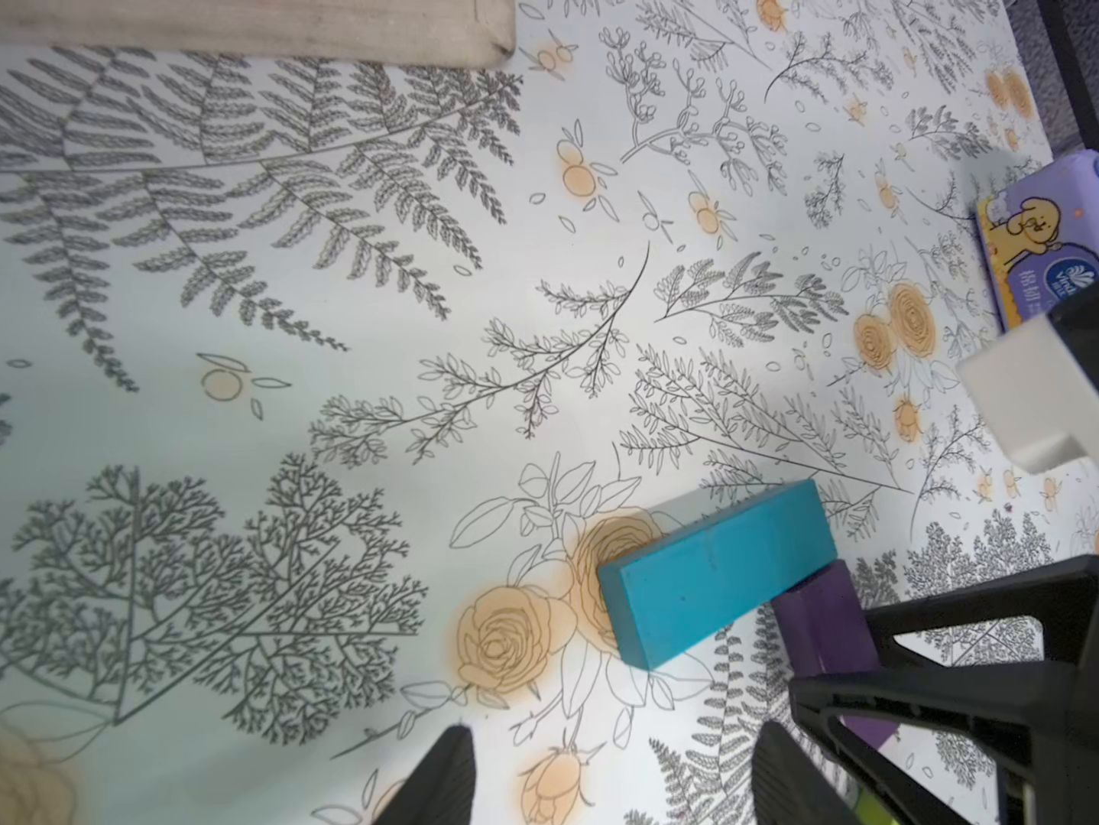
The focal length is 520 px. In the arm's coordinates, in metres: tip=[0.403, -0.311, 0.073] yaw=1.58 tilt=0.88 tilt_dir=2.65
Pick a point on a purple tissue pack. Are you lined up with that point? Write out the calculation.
Purple tissue pack: pixel (1074, 221)
Going straight down, the gripper lands at: (512, 706)
Gap right in the picture ≈ 0.289 m
Gap up in the picture ≈ 0.212 m
Picture right, in the arm's axes = (cos(yaw), sin(yaw)) = (cos(1.58), sin(1.58)) = (-0.009, 1.000)
Picture up, in the arm's axes = (-sin(yaw), cos(yaw)) = (-1.000, -0.009)
Move = gap right × picture right + gap up × picture up = 0.289 × (-0.009, 1.000) + 0.212 × (-1.000, -0.009) = (-0.215, 0.287) m
Goal = tip + move = (0.403, -0.311) + (-0.215, 0.287) = (0.188, -0.024) m
Length of the move = √((-0.215)² + 0.287²) = 0.359 m
Lined up (within 0.02 m)? 0.359 ≥ 0.02, so no
